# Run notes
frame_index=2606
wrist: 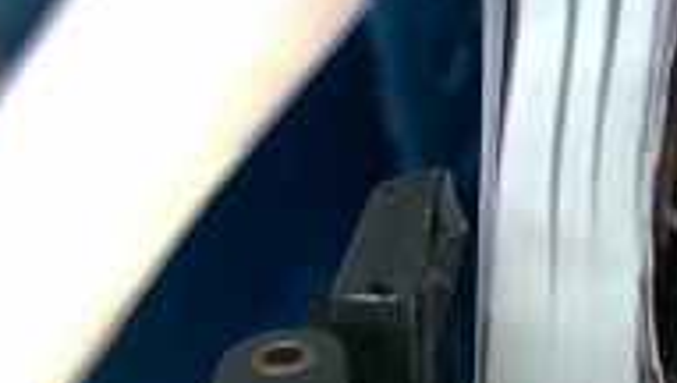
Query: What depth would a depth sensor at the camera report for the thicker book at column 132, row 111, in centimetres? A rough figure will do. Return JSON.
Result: {"value_cm": 14}
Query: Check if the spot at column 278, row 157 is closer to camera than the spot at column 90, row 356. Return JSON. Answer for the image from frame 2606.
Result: {"value": false}
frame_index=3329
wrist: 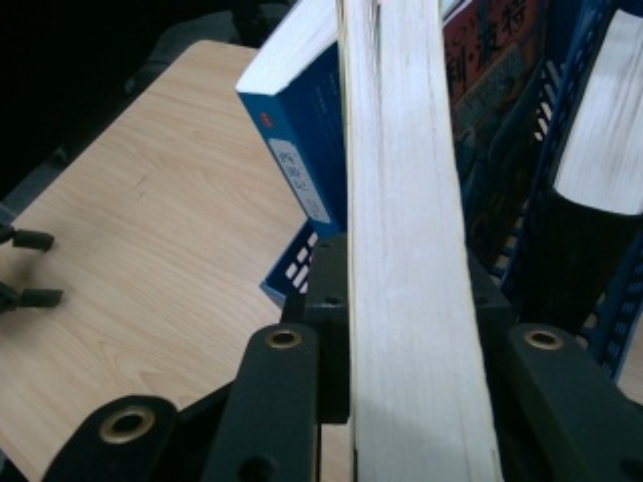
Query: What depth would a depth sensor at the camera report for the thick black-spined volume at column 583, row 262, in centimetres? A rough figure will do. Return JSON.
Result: {"value_cm": 20}
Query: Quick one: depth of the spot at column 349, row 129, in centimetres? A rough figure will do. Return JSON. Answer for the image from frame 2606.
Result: {"value_cm": 15}
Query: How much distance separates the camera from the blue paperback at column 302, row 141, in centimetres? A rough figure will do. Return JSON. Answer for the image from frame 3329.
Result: {"value_cm": 25}
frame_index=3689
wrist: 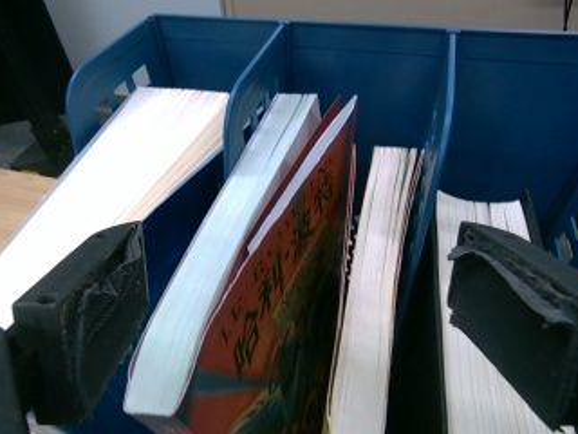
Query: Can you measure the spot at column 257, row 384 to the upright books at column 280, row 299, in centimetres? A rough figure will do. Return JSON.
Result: {"value_cm": 4}
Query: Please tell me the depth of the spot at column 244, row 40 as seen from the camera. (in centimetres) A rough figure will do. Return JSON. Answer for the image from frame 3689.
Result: {"value_cm": 22}
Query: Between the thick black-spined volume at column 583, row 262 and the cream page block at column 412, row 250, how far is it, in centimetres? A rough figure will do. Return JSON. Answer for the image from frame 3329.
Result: {"value_cm": 17}
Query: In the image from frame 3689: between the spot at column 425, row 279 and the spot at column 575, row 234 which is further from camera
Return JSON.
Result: {"value": "spot at column 575, row 234"}
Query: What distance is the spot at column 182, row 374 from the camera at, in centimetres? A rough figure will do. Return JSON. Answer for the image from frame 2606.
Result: {"value_cm": 13}
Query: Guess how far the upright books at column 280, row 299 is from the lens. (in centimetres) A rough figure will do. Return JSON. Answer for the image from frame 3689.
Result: {"value_cm": 18}
